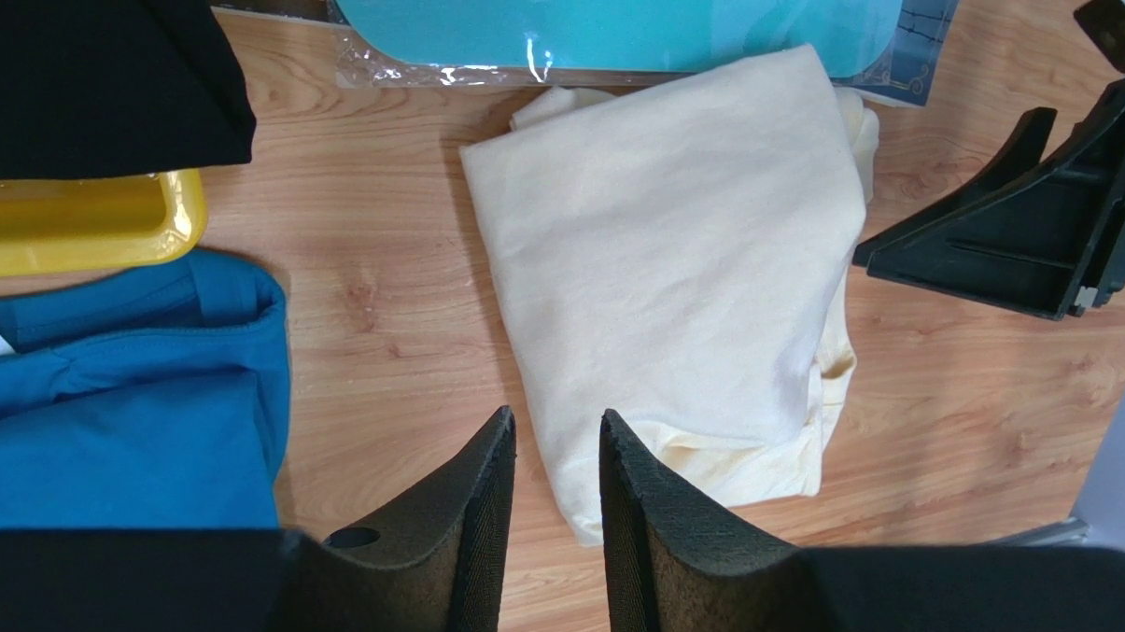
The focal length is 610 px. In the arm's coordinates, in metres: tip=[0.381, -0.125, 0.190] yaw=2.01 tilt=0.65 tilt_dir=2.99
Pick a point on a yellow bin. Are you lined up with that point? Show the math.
Yellow bin: at (34, 225)
Going straight down, the gripper lands at: (419, 267)
Error right in the image ≈ -0.136 m
Error up in the image ≈ 0.036 m
Image right, in the arm's axes = (cos(yaw), sin(yaw)) = (cos(2.01), sin(2.01)) = (-0.425, 0.905)
Image up, in the arm's axes = (-sin(yaw), cos(yaw)) = (-0.905, -0.425)
Move = error right × image right + error up × image up = -0.136 × (-0.425, 0.905) + 0.036 × (-0.905, -0.425) = (0.025, -0.138) m
Target = tip + move = (0.381, -0.125) + (0.025, -0.138) = (0.406, -0.263) m
Length of the move = √(0.025² + (-0.138)²) = 0.140 m
Lined up (within 0.02 m)? 0.140 ≥ 0.02, so no
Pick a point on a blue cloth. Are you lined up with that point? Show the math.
Blue cloth: at (121, 423)
Going straight down, the gripper lands at: (419, 267)
Error right in the image ≈ -0.135 m
Error up in the image ≈ -0.052 m
Image right, in the arm's axes = (cos(yaw), sin(yaw)) = (cos(2.01), sin(2.01)) = (-0.425, 0.905)
Image up, in the arm's axes = (-sin(yaw), cos(yaw)) = (-0.905, -0.425)
Move = error right × image right + error up × image up = -0.135 × (-0.425, 0.905) + (-0.052) × (-0.905, -0.425) = (0.104, -0.100) m
Target = tip + move = (0.381, -0.125) + (0.104, -0.100) = (0.485, -0.225) m
Length of the move = √(0.104² + (-0.100)²) = 0.144 m
Lined up (within 0.02 m)? 0.144 ≥ 0.02, so no
